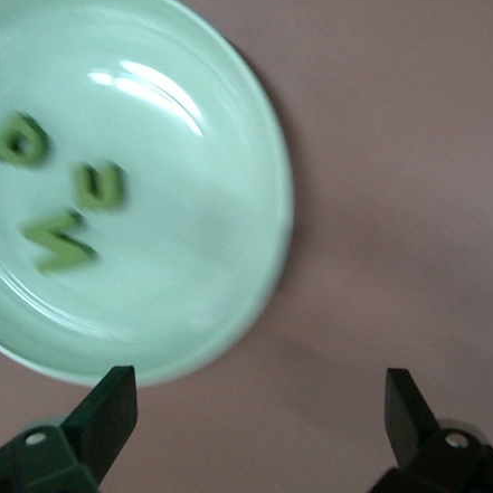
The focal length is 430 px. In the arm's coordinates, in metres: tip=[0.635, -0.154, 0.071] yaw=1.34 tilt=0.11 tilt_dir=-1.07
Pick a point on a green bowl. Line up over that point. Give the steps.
Green bowl: pixel (252, 124)
Going straight down, the gripper lands at: (279, 321)
Error right in the picture ≈ -0.009 m
Error up in the picture ≈ 0.104 m
Picture right, in the arm's axes = (cos(yaw), sin(yaw)) = (cos(1.34), sin(1.34)) = (0.229, 0.973)
Picture up, in the arm's axes = (-sin(yaw), cos(yaw)) = (-0.973, 0.229)
Move = error right × picture right + error up × picture up = -0.009 × (0.229, 0.973) + 0.104 × (-0.973, 0.229) = (-0.103, 0.015) m
New position = tip + move = (0.635, -0.154) + (-0.103, 0.015) = (0.532, -0.139) m
Length of the move = √((-0.103)² + 0.015²) = 0.104 m
Lined up to begin with (within 0.02 m)? 0.104 ≥ 0.02, so no
